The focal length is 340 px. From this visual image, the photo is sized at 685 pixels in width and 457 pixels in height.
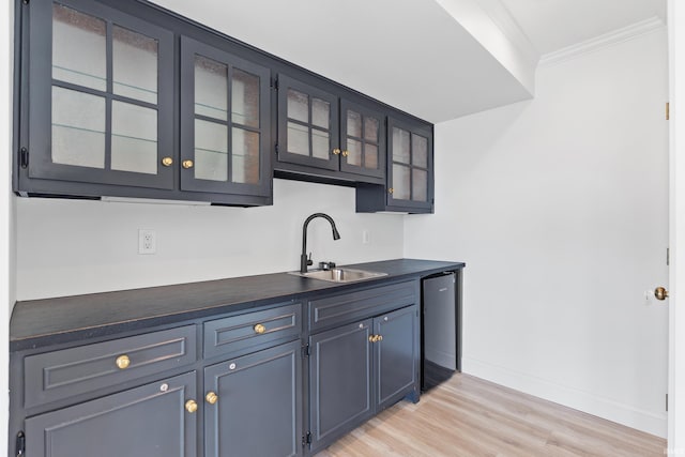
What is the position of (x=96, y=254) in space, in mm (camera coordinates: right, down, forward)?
(-1103, 115, 1506)

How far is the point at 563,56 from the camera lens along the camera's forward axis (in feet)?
7.61

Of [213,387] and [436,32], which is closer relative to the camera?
[213,387]

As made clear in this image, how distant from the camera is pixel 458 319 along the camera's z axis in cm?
285

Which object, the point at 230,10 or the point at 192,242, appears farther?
the point at 192,242

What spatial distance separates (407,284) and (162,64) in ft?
5.94

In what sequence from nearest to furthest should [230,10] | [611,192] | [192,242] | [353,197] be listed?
[230,10] → [192,242] → [611,192] → [353,197]

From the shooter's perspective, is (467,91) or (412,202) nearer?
(467,91)

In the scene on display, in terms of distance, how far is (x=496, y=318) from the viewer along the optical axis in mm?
2686

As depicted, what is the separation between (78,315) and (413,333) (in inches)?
73.0

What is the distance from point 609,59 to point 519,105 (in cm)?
56

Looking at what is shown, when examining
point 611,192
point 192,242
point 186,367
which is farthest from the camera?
point 611,192

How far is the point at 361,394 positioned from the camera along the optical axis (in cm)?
191

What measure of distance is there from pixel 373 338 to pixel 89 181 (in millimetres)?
1576

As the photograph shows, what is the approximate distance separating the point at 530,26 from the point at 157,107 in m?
2.18

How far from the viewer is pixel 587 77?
2.25 meters

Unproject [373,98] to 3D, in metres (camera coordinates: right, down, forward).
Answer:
(0.22, -0.95, 2.46)

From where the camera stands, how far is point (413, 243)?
3215mm

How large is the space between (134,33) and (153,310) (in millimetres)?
1113

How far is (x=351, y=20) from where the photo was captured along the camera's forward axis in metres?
1.58

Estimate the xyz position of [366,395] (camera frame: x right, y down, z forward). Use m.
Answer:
(0.14, 0.97, 1.95)

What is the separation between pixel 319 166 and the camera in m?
2.06

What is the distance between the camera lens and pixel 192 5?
4.72 feet
